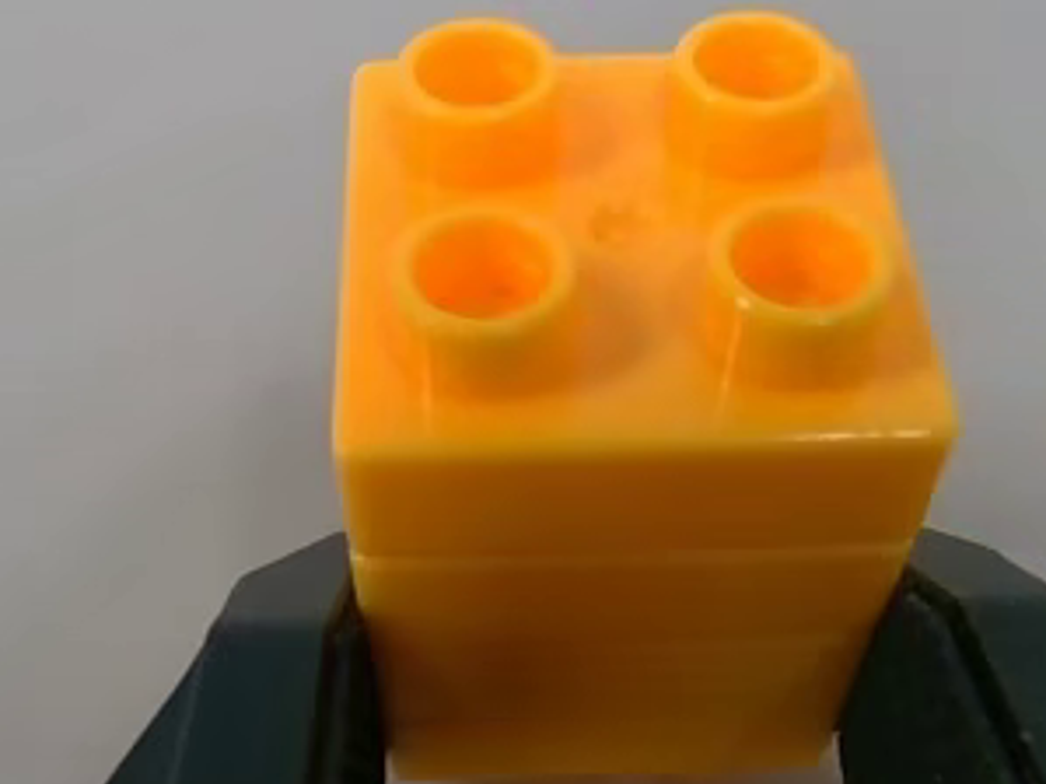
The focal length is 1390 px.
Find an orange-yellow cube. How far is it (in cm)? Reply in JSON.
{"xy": [638, 407], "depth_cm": 7.2}
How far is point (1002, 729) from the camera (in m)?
0.07
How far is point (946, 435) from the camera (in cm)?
7.1
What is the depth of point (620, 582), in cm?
7.8
